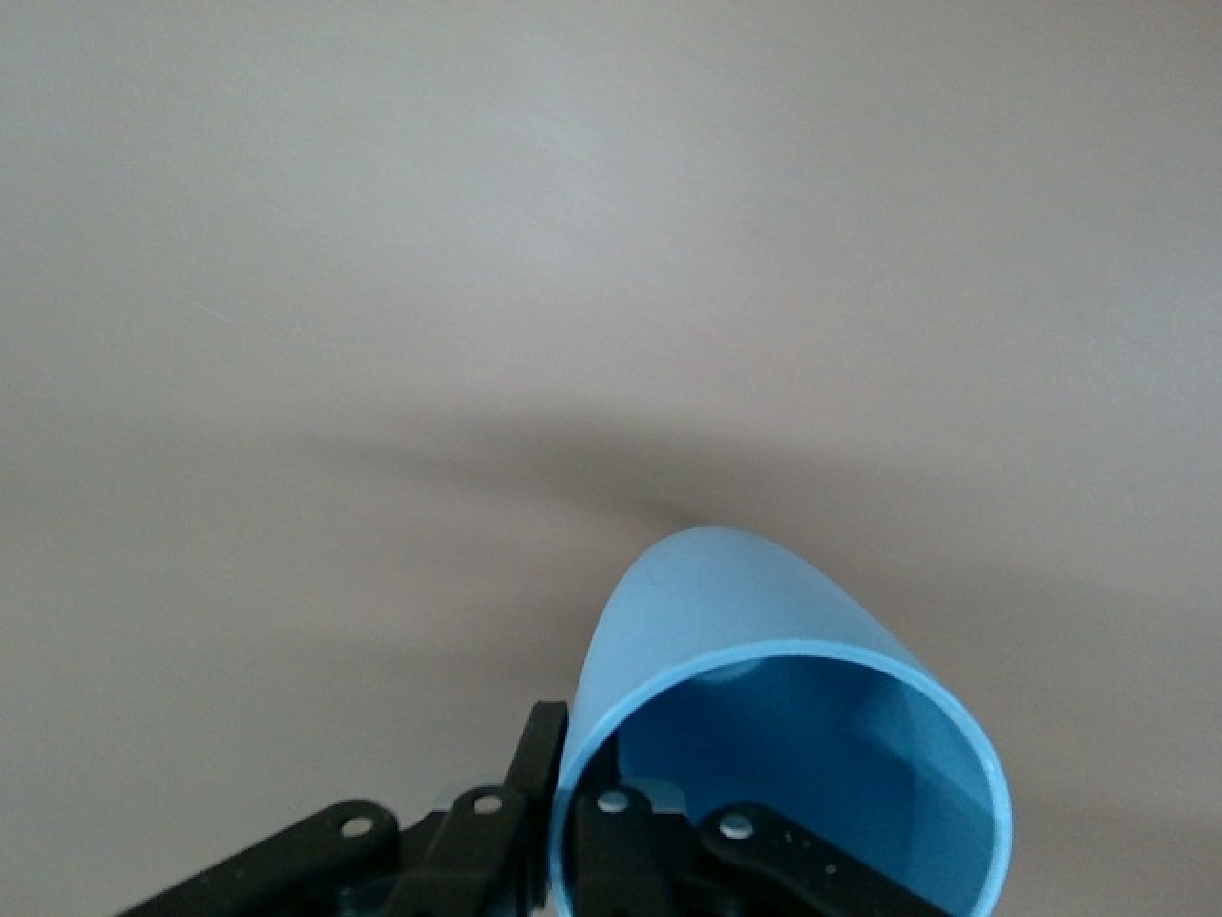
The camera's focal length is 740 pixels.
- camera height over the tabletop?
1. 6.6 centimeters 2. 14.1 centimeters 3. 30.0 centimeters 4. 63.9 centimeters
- 3.
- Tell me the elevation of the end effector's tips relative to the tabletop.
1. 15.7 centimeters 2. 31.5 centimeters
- 1.
